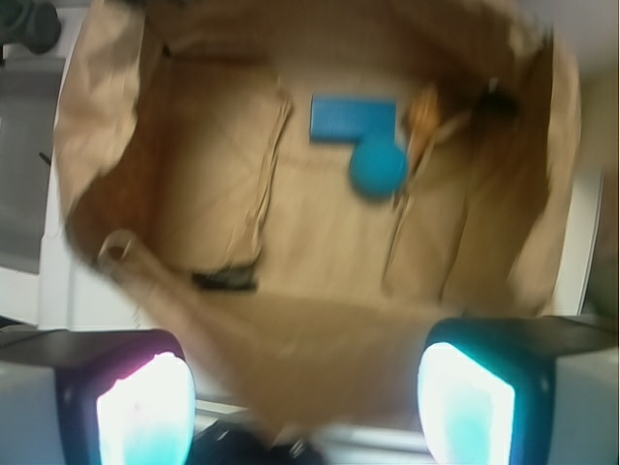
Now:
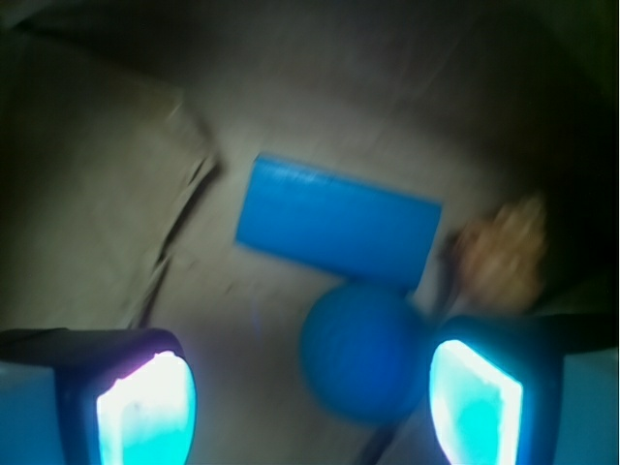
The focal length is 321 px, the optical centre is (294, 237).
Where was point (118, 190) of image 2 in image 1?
[245, 128]
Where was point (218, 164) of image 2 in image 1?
[292, 107]
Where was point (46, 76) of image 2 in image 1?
[193, 79]
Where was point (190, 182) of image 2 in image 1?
[281, 116]
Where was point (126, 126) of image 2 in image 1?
[244, 97]
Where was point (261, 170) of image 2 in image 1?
[314, 104]
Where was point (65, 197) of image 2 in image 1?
[216, 137]
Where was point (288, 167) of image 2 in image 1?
[327, 97]
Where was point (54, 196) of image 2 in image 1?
[210, 138]
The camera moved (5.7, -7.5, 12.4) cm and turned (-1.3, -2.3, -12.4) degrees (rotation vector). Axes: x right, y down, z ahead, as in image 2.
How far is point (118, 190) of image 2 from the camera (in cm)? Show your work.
Same point in image 1: (245, 128)
Lens distortion: small
With the camera's turn undone = (245, 128) rotated by (1.3, 2.3, 12.4) degrees = (283, 114)
Disparity in x = 283 - 118 = 165 px
Pixels from centre = 283 - 294 = -11 px
Depth = (focal length * move right - pixels from centre * move ahead) / disparity = (321 * 5.7 - (-11) * 12.4) / 165 = (1829.7 - (-136.4)) / 165 = 1966.1 / 165 = 11.9 cm
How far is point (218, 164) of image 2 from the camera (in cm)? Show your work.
Same point in image 1: (292, 107)
Lens distortion: small
With the camera's turn undone = (292, 107) rotated by (1.3, 2.3, 12.4) degrees = (334, 102)
Disparity in x = 334 - 218 = 116 px
Pixels from centre = 334 - 294 = 40 px
Depth = (focal length * move right - pixels from centre * move ahead) / disparity = (321 * 5.7 - 40 * 12.4) / 116 = (1829.7 - 496) / 116 = 1333.7 / 116 = 11.5 cm
